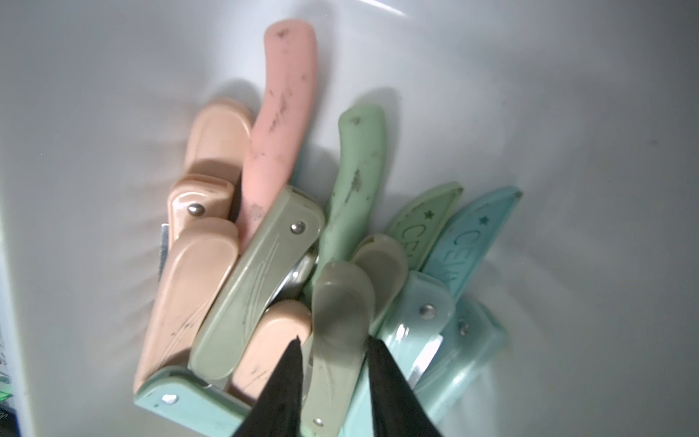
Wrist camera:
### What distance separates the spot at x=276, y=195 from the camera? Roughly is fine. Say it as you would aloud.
Nine centimetres

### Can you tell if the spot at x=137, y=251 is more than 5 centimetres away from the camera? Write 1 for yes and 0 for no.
1

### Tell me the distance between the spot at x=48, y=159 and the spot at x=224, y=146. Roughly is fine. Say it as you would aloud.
Five centimetres

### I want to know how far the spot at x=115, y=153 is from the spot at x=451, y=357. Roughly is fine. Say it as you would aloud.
Fourteen centimetres

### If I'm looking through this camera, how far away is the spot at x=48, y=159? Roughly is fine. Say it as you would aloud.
Seven centimetres

